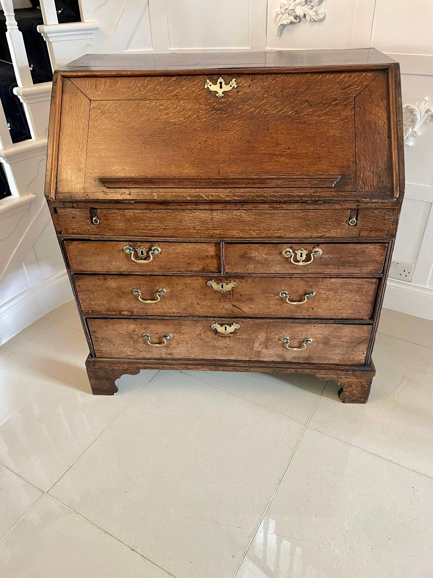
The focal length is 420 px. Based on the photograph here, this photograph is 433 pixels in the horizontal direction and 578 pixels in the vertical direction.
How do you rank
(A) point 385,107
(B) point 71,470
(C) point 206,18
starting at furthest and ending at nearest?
(C) point 206,18, (B) point 71,470, (A) point 385,107

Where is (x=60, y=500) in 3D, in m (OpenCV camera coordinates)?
(-0.51, 0.69, 1.37)

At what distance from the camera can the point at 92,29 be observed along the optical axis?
1.82 m

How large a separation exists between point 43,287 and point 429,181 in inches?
75.0

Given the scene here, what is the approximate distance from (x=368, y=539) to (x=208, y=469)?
53 centimetres

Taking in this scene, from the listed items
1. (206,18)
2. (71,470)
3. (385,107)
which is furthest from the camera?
(206,18)

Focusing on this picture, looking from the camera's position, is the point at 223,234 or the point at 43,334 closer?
the point at 223,234

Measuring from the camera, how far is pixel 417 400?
1655mm

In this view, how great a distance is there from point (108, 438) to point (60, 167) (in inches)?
38.3

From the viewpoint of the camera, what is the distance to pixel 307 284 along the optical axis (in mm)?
1412

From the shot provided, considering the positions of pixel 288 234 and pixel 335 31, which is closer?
pixel 288 234

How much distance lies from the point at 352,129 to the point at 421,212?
0.83 m

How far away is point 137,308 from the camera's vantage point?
1.52 meters

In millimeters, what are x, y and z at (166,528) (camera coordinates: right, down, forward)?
(-154, 731, 1278)

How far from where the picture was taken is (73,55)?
183cm

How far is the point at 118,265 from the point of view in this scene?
55.9 inches

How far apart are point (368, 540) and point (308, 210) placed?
99 centimetres

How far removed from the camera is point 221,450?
1.50 metres

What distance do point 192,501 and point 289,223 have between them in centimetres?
93

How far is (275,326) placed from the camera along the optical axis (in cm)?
152

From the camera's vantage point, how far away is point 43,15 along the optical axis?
5.58ft

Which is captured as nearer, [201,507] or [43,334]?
[201,507]

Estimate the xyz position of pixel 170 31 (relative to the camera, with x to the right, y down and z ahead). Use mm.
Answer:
(-211, -1170, 1904)
